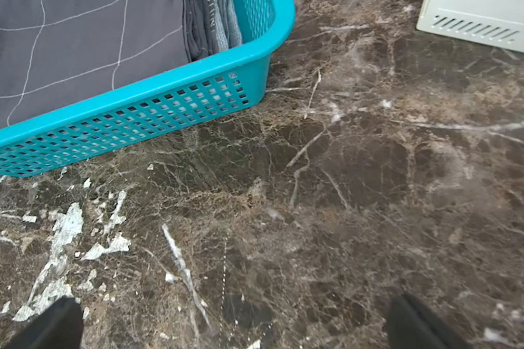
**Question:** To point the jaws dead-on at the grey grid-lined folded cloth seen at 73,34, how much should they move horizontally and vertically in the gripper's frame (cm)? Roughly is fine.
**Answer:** The alignment correction needed for the grey grid-lined folded cloth seen at 73,34 in the gripper's own frame is 16 cm to the left and 3 cm up.

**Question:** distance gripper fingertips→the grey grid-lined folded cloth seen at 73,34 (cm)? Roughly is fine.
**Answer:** Distance from the claw tips to the grey grid-lined folded cloth seen at 73,34 is estimated at 31 cm.

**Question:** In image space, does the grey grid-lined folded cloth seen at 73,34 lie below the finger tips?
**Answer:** No.

